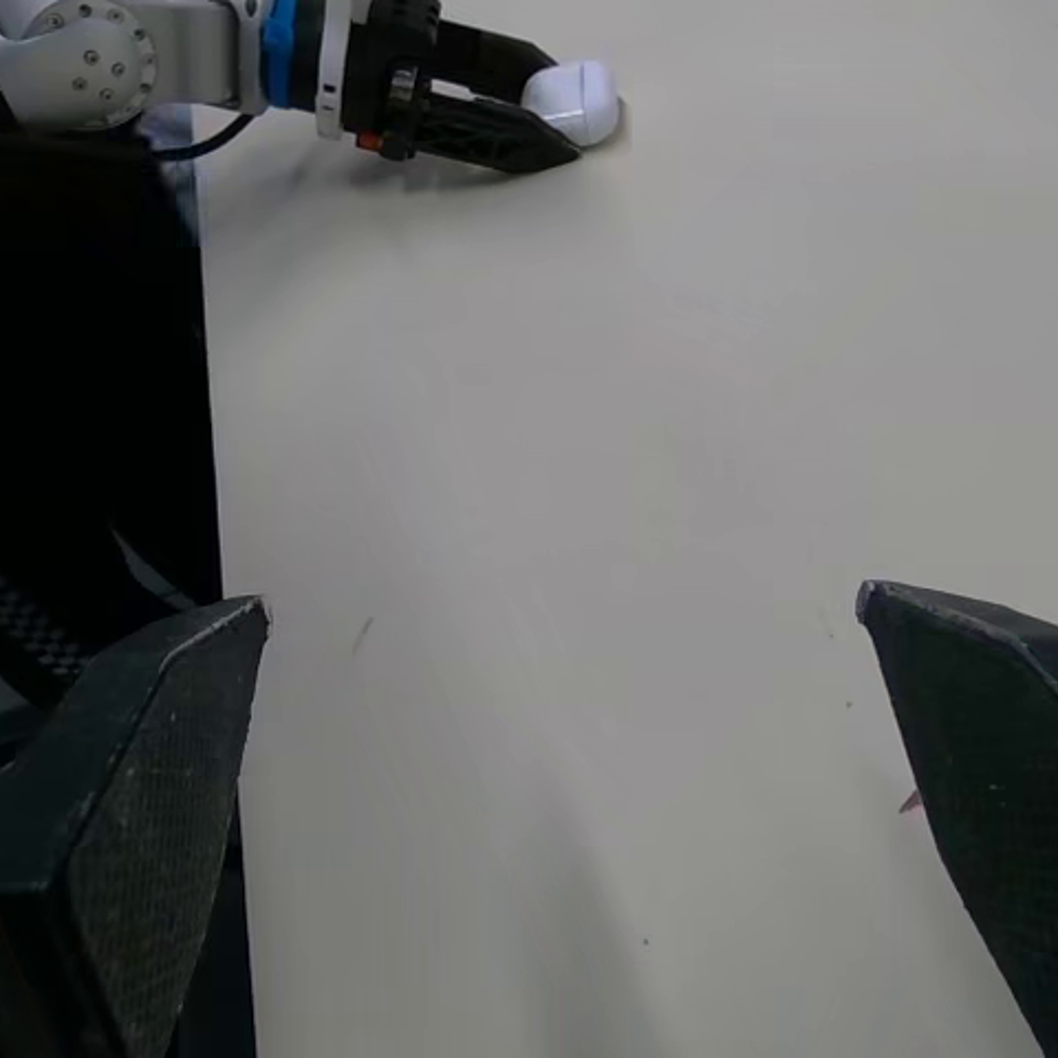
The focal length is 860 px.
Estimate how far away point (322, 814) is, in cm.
22.5
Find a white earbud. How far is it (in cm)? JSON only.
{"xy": [574, 93], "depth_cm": 38.3}
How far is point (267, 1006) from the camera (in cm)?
19.9
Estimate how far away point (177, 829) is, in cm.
7.3
